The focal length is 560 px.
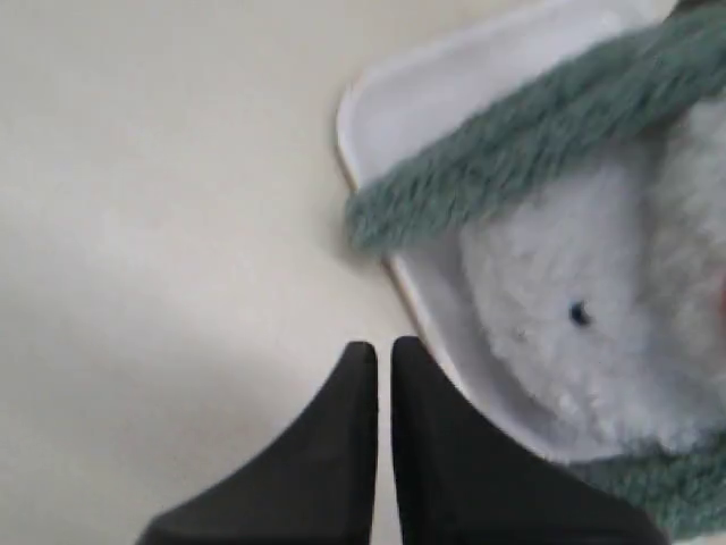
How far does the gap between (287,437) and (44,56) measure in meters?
0.226

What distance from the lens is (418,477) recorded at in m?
0.074

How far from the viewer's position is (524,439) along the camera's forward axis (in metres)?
0.267

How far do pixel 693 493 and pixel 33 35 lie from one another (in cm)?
30.3

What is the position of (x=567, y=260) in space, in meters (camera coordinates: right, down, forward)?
(0.068, 0.003, 0.184)

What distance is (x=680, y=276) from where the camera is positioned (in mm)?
154

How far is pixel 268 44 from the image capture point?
263mm

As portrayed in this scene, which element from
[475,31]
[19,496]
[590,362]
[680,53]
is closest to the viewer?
[680,53]

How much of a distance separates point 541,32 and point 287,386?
0.744 feet

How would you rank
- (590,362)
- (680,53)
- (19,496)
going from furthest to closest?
(19,496) → (590,362) → (680,53)

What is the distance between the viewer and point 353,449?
0.074 metres

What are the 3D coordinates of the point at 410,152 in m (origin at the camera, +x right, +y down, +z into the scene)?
(0.024, -0.048, 0.275)

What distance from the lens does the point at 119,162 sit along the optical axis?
23.9 cm

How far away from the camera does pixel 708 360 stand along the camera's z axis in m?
0.156

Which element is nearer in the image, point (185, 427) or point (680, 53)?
point (680, 53)

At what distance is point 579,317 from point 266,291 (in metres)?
0.130

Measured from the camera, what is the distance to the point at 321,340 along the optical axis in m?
0.251

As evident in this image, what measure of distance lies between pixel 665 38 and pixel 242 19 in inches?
7.00

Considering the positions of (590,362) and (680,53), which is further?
(590,362)

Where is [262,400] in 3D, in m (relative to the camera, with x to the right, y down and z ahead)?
(-0.043, 0.064, 0.241)

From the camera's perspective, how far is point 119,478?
22.3 centimetres

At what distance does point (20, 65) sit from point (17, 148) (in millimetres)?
35

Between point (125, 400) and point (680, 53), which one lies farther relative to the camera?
point (125, 400)
